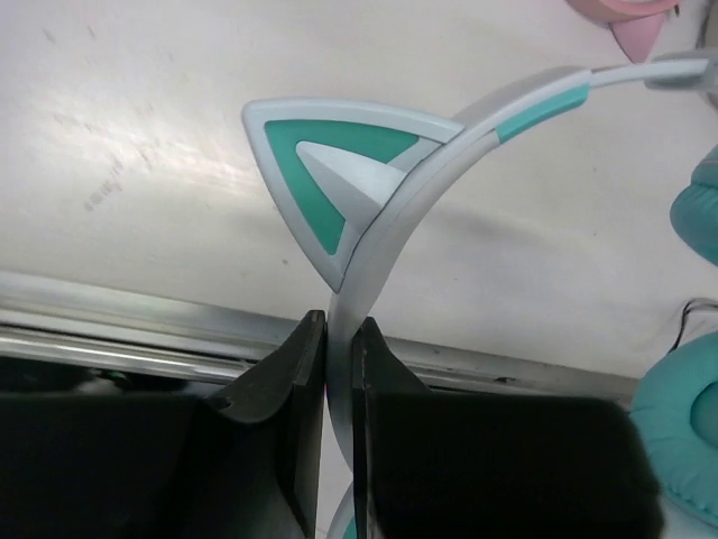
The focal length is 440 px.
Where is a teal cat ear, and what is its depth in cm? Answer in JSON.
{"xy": [334, 157], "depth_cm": 10.8}
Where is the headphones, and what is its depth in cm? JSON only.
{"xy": [355, 171], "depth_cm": 11.0}
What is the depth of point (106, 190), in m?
0.315
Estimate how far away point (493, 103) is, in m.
0.116
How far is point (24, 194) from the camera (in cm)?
30.2
